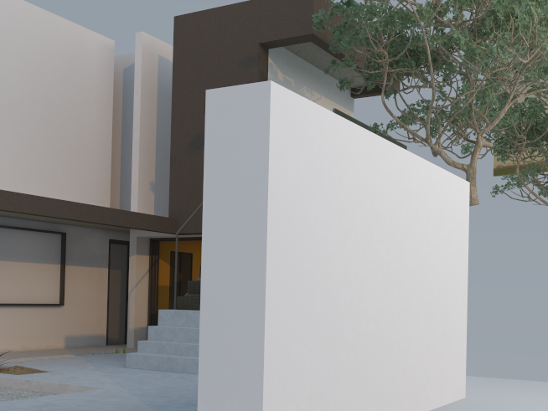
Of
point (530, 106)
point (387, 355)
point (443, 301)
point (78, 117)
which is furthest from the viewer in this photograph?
point (530, 106)

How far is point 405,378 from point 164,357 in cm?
354

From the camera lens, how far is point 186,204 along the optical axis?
1262 cm

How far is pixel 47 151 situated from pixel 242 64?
3.69 m

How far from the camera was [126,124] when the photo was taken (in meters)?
15.1

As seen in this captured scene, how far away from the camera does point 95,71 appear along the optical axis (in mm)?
14046

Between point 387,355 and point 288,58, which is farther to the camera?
point 288,58

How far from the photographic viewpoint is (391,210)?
6184mm

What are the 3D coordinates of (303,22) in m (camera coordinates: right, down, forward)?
(0.47, -2.82, 11.84)

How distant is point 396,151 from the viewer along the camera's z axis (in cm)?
632

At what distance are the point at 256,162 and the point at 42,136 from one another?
30.2 ft

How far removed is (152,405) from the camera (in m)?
6.07

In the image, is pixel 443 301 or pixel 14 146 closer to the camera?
pixel 443 301

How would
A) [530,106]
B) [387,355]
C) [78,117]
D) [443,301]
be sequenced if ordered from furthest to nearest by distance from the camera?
[530,106]
[78,117]
[443,301]
[387,355]

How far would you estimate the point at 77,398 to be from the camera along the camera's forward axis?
637 cm

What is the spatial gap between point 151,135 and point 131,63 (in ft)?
6.47

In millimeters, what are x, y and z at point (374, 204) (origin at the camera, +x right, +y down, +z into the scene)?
(801, -4, 5887)

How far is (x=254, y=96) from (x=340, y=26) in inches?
237

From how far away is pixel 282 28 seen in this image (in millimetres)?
12034

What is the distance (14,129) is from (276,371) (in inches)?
364

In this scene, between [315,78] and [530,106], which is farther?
[530,106]

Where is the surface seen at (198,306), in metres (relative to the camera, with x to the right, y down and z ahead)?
(-1.02, 1.36, 9.85)

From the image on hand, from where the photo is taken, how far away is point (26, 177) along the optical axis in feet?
41.0
